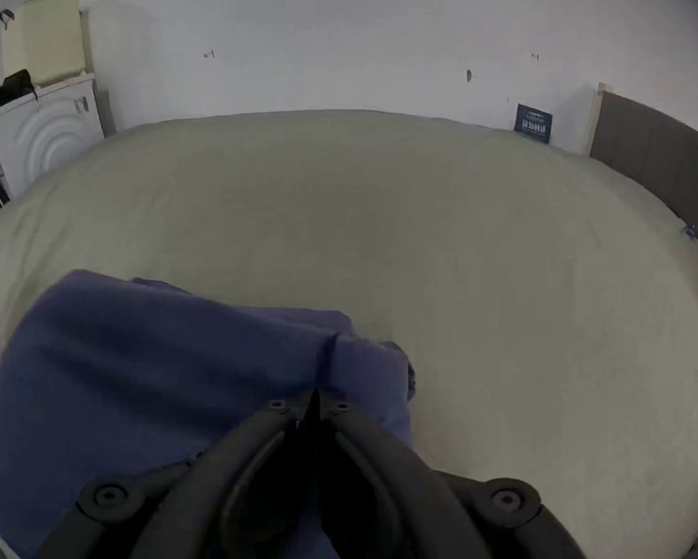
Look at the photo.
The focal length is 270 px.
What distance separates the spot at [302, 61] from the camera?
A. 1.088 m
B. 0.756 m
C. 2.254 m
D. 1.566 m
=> B. 0.756 m
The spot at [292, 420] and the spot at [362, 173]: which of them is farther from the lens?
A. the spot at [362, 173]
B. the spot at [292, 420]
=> A. the spot at [362, 173]
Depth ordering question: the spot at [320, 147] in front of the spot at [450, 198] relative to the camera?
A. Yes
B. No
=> B. No
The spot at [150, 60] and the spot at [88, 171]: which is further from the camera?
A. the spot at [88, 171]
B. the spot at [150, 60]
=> B. the spot at [150, 60]
